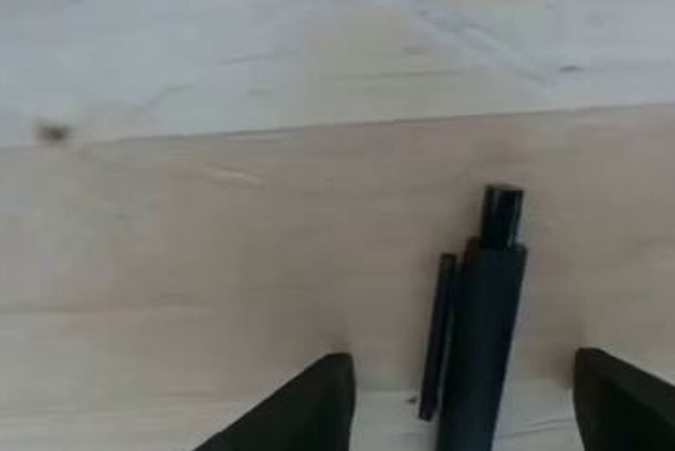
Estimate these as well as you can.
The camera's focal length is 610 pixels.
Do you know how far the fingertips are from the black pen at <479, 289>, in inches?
~0.9 in
